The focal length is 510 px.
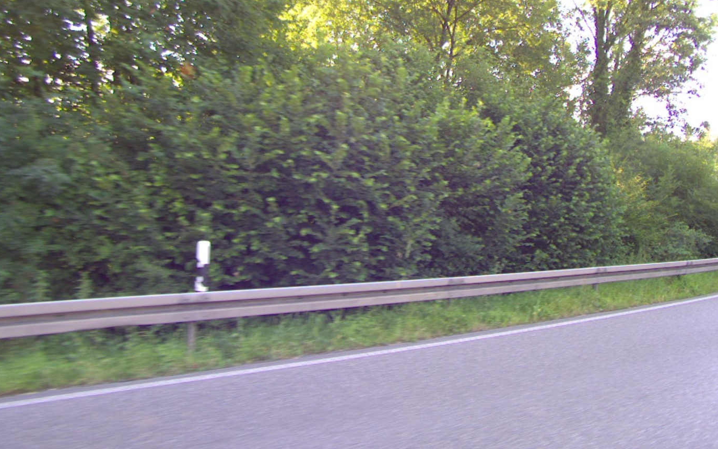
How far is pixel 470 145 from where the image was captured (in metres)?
10.1

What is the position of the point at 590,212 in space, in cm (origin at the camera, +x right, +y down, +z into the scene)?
(577, -29, 1301)

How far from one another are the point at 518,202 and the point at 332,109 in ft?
15.8

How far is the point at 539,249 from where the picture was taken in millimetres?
11620

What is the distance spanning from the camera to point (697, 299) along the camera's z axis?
10.5 meters

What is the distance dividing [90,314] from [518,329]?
17.9ft

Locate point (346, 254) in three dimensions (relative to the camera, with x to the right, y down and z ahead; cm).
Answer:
(-18, 43, 769)

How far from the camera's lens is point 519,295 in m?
9.45

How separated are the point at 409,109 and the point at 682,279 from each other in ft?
25.9

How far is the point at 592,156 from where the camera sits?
40.7 ft

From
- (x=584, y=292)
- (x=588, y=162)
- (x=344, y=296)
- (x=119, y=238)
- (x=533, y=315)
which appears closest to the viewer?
(x=344, y=296)

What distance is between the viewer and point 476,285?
818 cm

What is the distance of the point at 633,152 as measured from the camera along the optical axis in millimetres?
19785

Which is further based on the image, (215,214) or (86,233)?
(215,214)

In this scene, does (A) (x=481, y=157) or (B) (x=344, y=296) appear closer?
(B) (x=344, y=296)

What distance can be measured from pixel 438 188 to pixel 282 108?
128 inches

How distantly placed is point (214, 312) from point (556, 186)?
9891mm

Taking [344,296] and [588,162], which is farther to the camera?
[588,162]

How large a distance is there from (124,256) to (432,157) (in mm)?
6063

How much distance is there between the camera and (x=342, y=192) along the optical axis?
8.11 meters

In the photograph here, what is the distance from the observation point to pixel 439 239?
9.98 metres

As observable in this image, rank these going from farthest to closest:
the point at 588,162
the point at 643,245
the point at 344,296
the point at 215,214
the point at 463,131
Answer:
the point at 643,245
the point at 588,162
the point at 463,131
the point at 215,214
the point at 344,296

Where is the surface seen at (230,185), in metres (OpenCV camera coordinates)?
(-1.84, -0.54, 7.30)
